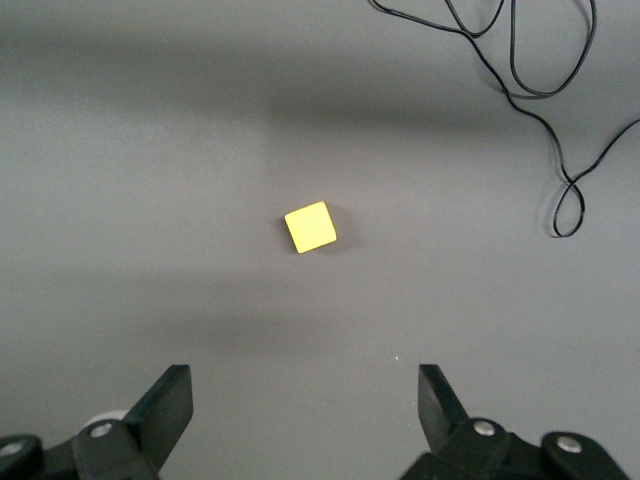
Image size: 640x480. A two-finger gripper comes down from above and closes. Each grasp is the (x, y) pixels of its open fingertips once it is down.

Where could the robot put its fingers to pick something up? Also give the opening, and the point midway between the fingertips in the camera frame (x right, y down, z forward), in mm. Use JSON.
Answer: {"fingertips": [[286, 234], [338, 215]], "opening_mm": 72, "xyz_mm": [-14, -21, 501]}

